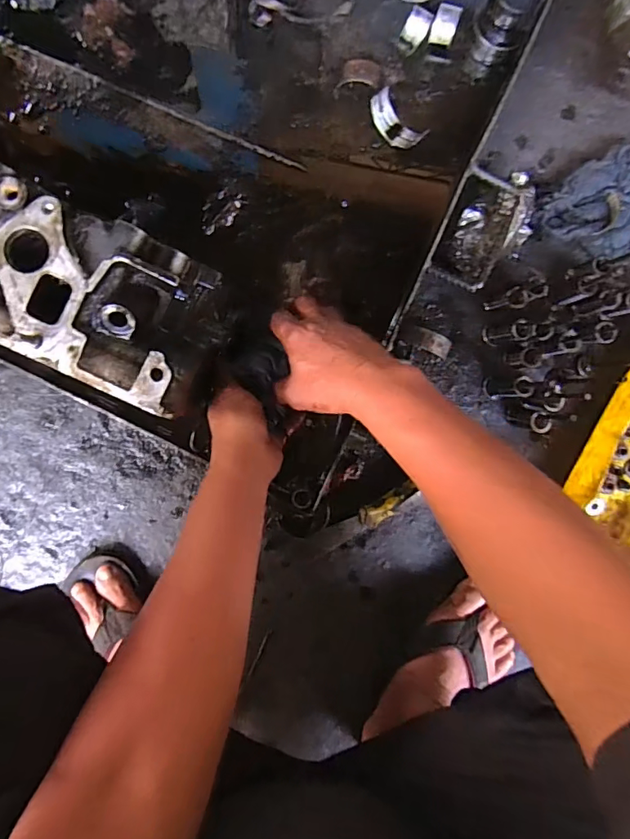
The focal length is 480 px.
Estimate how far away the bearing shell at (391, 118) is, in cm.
57.5
